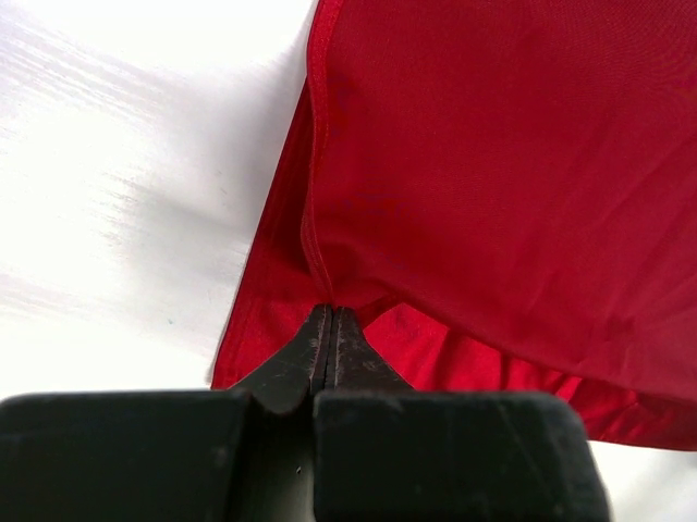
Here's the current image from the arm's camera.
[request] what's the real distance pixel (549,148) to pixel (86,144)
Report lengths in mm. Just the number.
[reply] 191
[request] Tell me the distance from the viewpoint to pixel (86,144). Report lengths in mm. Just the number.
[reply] 142
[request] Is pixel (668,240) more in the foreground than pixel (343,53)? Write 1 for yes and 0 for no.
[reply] 0
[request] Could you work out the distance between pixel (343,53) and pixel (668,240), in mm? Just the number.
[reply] 219
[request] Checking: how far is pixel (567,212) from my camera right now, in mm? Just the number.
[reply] 218
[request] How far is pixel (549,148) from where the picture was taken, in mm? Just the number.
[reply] 199
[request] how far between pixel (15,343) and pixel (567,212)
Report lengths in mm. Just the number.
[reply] 254
